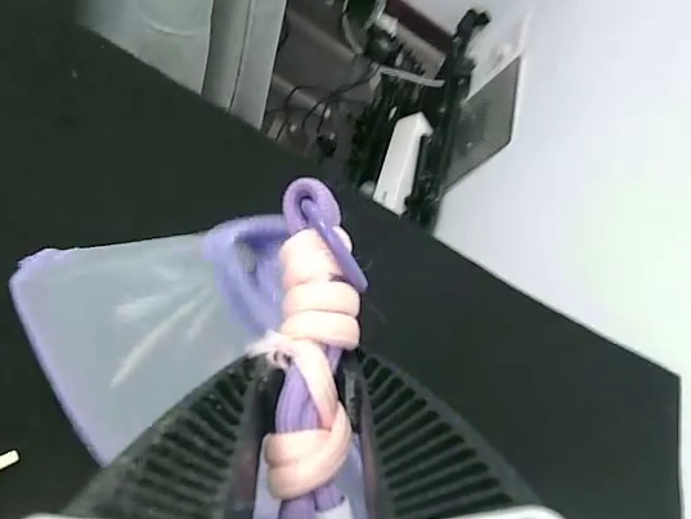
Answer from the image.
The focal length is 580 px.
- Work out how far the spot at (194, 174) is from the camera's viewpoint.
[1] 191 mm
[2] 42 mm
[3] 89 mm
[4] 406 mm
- 4
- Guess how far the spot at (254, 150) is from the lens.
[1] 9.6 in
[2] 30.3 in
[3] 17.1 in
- 3
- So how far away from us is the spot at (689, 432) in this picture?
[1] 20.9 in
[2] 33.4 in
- 1
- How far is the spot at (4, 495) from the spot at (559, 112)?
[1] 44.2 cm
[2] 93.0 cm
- 2
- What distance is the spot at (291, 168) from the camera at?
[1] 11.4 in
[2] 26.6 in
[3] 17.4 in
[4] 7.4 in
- 3
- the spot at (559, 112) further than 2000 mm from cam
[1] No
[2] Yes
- 1
